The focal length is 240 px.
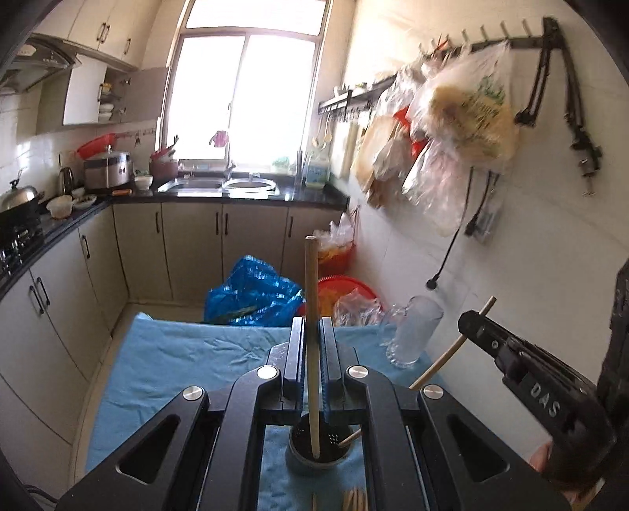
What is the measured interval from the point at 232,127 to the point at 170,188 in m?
0.697

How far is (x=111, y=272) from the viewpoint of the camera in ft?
3.557

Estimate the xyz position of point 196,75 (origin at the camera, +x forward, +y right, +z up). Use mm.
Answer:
(1270, -887, 1422)

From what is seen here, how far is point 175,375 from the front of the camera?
362 mm

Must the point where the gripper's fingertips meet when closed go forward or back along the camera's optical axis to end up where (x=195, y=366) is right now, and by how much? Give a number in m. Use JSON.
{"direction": "forward", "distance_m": 0.265}

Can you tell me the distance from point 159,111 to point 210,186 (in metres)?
0.826

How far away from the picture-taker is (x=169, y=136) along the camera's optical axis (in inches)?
57.02

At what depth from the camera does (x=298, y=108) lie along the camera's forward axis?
1.589m

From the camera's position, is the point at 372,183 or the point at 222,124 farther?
the point at 222,124

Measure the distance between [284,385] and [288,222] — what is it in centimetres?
131.3

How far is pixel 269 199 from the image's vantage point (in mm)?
1270

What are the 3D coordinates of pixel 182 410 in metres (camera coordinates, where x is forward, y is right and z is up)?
(0.056, -0.040, -0.046)

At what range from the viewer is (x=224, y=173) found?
151.4 centimetres

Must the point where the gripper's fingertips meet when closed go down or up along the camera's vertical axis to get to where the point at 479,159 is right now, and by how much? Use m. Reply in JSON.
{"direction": "up", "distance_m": 0.257}

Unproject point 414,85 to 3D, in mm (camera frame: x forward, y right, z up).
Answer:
(523, 300, 519)

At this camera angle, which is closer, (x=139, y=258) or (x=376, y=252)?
(x=376, y=252)

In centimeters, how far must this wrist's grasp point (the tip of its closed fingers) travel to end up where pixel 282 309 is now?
58.4

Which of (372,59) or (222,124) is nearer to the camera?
(372,59)

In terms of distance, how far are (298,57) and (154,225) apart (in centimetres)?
160.5

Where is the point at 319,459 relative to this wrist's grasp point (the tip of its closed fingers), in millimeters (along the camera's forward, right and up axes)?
(85, 9, -201)

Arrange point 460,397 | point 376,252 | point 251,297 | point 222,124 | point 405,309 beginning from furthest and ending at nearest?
1. point 222,124
2. point 376,252
3. point 251,297
4. point 460,397
5. point 405,309

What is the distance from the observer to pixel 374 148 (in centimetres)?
92.5

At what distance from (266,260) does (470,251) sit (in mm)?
1134

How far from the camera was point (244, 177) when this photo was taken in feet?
5.299

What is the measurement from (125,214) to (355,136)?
1.416m

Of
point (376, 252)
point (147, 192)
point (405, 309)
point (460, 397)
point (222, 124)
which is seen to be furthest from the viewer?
point (222, 124)

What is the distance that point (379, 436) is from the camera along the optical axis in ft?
0.164
